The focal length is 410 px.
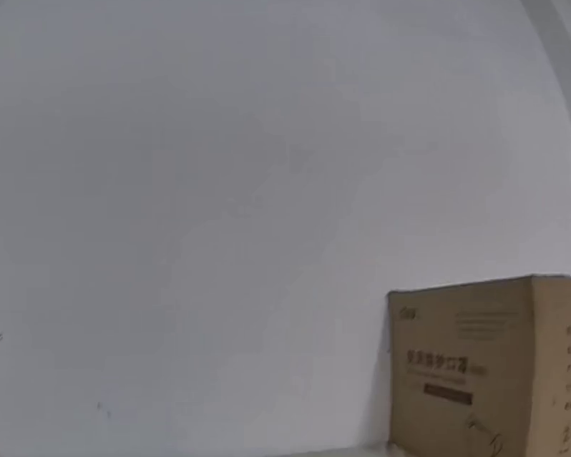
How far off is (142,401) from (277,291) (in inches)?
20.52

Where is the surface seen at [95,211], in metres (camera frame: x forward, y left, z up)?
(1.113, 0.552, 0.065)

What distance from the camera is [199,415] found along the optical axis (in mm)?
1077

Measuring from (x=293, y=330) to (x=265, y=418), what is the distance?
0.925 ft

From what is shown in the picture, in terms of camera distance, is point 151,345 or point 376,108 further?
point 376,108

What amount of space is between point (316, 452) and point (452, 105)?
4.695ft

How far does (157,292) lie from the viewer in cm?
111.8

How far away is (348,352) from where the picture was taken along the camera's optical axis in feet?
4.16

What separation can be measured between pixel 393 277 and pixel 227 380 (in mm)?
653

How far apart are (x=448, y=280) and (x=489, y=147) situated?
2.122 feet

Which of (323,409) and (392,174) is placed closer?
(323,409)

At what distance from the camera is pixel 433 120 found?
1.59 meters

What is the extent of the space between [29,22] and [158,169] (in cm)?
78.7

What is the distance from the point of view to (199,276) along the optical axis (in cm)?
116.9

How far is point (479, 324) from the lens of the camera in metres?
0.94

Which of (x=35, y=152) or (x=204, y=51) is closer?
(x=35, y=152)

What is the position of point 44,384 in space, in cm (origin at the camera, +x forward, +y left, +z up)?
(95.1, 67.7, -44.0)

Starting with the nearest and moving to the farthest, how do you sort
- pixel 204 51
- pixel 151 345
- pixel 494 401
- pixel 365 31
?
pixel 494 401 → pixel 151 345 → pixel 204 51 → pixel 365 31

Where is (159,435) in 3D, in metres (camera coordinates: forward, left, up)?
(1.027, 0.342, -0.597)

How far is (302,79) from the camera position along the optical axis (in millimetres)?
1438

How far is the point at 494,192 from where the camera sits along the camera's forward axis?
1620 millimetres

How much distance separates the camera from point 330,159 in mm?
1393

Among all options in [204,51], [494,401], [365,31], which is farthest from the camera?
[365,31]
